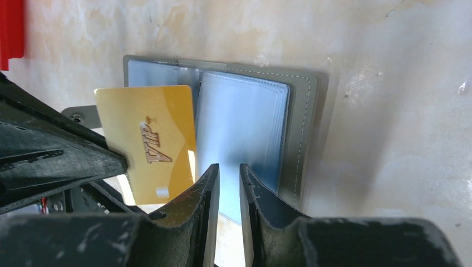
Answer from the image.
The gold credit card doesn't move, so does the red plastic two-compartment bin near (14, 49) have to travel farther from the camera or closer to the camera to get to it?
=> Closer.
Direction check: does moving the gold credit card to the red plastic two-compartment bin near (14, 49) mean going left or right in the image?
=> Left.
Quick check: is the gold credit card less than 33 mm wide? Return a boolean.
=> False
Is the gold credit card down or up from the red plastic two-compartment bin near (14, 49), going by the image?
=> Down.
